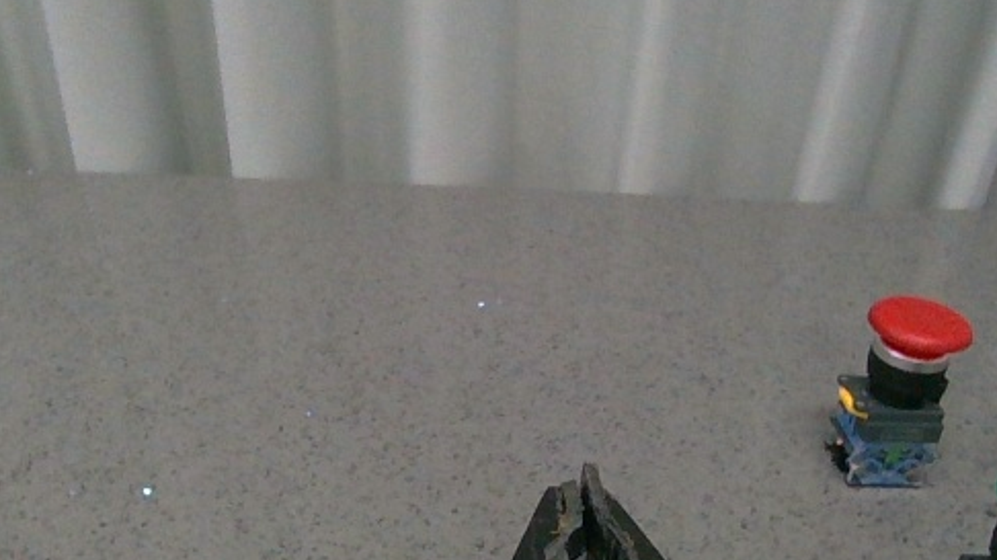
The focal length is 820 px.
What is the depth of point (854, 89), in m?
0.59
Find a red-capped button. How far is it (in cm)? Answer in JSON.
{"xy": [924, 329], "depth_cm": 31.5}
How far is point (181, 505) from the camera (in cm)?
32.8
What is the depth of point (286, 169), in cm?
64.4
